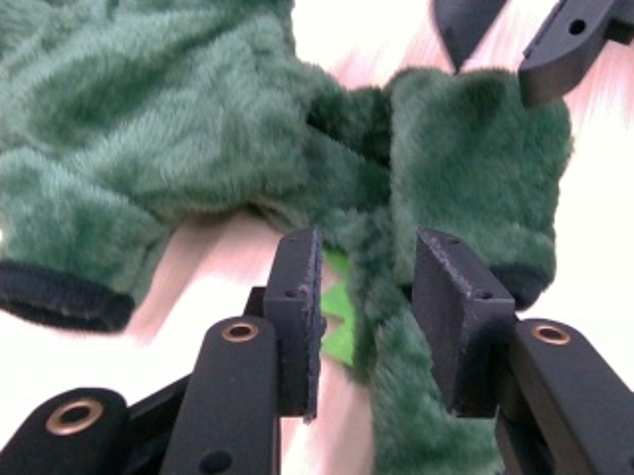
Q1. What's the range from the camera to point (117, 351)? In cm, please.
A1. Approximately 16.2 centimeters

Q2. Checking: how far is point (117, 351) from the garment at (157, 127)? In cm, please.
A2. Approximately 8.3 centimeters

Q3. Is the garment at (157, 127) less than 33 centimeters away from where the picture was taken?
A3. Yes

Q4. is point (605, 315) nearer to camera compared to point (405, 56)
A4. Yes

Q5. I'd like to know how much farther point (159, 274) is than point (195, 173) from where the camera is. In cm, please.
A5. Approximately 3.3 centimeters

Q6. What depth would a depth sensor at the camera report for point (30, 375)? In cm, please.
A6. Approximately 15.7 centimeters

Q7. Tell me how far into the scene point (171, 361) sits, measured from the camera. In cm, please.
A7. Approximately 16.1 centimeters

